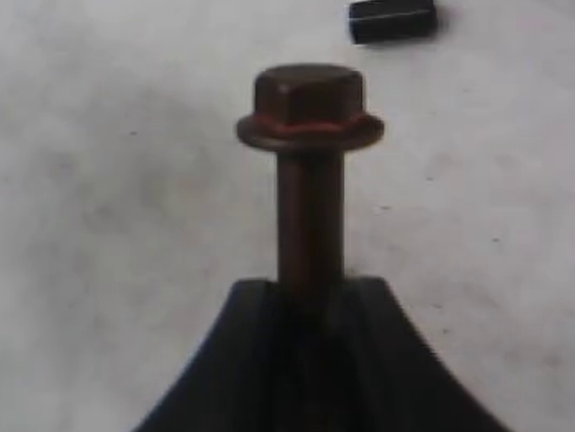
Distance between point (290, 101) and point (442, 112) please
Options: 22.7 centimeters | 49.9 centimeters
Answer: 22.7 centimeters
Distance between point (229, 335) and point (407, 309) please
Options: 22.0 centimeters | 10.3 centimeters
Answer: 22.0 centimeters
Distance between point (167, 371) and point (389, 271) please
Options: 5.5 centimeters | 10.4 centimeters
Answer: 10.4 centimeters
From where this photo was taken, how far away is point (442, 112)?
Options: 45.1 centimeters | 31.9 centimeters
Answer: 31.9 centimeters
Checking: how far is point (229, 335) from my camera right now?
Options: 19.3 centimeters | 37.4 centimeters | 10.0 centimeters
Answer: 10.0 centimeters
Of the two, point (312, 208) and point (389, 271), which one is farther back?
Options: point (389, 271) | point (312, 208)
Answer: point (389, 271)
depth of point (167, 371)
Options: 119.6 centimeters | 34.9 centimeters | 52.6 centimeters | 79.3 centimeters
Answer: 34.9 centimeters
Looking at this photo, what's the depth of point (290, 101)?
Options: 44.1 centimeters | 10.3 centimeters | 21.3 centimeters
Answer: 10.3 centimeters
